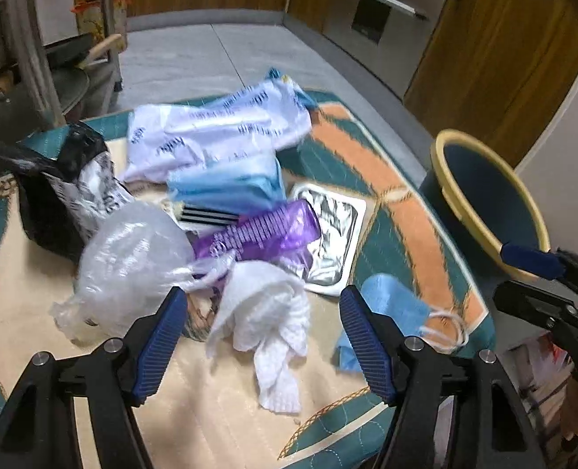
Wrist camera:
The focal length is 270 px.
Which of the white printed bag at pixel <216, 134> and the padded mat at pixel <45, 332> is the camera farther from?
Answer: the white printed bag
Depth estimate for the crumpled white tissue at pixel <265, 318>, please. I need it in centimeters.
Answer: 14.6 cm
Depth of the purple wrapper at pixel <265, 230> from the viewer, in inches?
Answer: 6.7 in
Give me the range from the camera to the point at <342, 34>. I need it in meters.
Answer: 0.872 m
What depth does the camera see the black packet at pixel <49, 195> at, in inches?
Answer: 5.0 in
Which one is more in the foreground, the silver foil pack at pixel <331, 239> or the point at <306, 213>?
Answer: the point at <306, 213>
